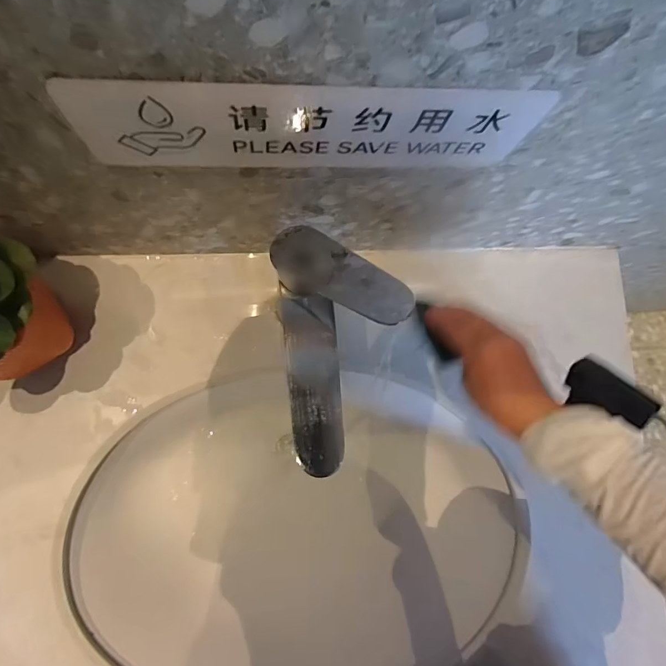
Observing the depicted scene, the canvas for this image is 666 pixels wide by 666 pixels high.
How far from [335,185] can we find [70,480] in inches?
15.90

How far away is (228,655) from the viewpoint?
1.580 ft

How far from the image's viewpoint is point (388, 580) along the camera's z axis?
553 mm

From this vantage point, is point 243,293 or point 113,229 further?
point 243,293

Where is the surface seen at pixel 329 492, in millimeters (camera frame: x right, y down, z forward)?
(-6, 240, 616)

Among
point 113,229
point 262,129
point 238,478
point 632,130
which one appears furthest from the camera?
point 238,478

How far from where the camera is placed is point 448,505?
0.570 m

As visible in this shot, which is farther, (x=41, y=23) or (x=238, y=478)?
(x=238, y=478)

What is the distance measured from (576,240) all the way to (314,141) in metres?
0.393

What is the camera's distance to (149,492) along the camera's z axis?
52.5 centimetres

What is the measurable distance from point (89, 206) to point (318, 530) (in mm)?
500

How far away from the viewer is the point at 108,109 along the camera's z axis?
24.3cm

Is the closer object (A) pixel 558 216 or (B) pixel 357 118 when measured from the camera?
(B) pixel 357 118

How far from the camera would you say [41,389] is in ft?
1.439

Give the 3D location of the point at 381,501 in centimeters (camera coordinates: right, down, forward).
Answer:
(7.0, 24.6, 60.1)

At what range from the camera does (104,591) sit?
455 mm

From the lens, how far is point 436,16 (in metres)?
0.204

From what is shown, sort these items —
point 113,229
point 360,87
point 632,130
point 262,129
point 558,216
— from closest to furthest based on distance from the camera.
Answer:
point 360,87 < point 262,129 < point 632,130 < point 113,229 < point 558,216

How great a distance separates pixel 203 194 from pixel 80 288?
21.1 cm

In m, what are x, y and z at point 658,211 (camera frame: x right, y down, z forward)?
(0.337, -0.125, 0.453)

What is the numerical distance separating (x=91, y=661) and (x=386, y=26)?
1.997 ft

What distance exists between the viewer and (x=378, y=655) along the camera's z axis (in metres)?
0.495

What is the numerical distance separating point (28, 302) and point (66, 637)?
1.170ft
